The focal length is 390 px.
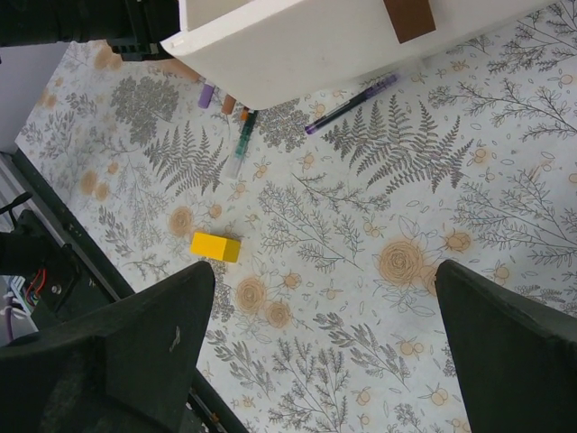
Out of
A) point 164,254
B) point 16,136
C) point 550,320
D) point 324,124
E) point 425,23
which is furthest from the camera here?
point 16,136

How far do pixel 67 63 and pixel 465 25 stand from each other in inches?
29.30

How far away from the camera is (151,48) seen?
37.7 cm

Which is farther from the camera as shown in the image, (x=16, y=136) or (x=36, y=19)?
(x=16, y=136)

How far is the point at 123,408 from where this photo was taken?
0.088 m

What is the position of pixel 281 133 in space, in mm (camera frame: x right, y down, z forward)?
(-7, -97, 461)

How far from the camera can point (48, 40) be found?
0.349 meters

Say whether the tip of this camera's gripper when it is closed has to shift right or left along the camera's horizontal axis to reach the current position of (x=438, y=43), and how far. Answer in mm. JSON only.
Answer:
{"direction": "right", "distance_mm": 76}

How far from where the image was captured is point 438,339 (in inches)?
12.91

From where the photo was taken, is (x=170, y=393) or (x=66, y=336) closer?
(x=66, y=336)

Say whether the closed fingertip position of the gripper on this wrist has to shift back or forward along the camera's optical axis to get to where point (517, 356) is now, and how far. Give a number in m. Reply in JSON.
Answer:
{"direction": "back", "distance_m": 0.067}

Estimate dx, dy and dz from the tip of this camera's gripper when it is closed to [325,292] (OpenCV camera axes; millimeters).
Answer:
(24, 57, 244)

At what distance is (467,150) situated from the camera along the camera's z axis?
0.347 m

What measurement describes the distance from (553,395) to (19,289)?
0.770 metres

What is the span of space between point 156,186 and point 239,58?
0.363m

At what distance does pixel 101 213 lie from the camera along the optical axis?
0.601m

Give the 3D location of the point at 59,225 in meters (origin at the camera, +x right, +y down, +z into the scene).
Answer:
(-0.362, 0.014, 0.653)

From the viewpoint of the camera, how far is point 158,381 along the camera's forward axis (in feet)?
0.343

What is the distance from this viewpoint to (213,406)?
440mm

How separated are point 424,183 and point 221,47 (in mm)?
228

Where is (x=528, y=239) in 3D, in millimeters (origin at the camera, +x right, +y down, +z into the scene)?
(201, 19, 306)

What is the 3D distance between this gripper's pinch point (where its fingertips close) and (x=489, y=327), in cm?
6.6

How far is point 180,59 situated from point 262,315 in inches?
10.99

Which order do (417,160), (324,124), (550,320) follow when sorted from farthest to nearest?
(324,124) → (417,160) → (550,320)

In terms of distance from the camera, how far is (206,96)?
0.528 meters

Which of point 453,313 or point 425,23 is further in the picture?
point 425,23

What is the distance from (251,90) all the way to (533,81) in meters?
0.256
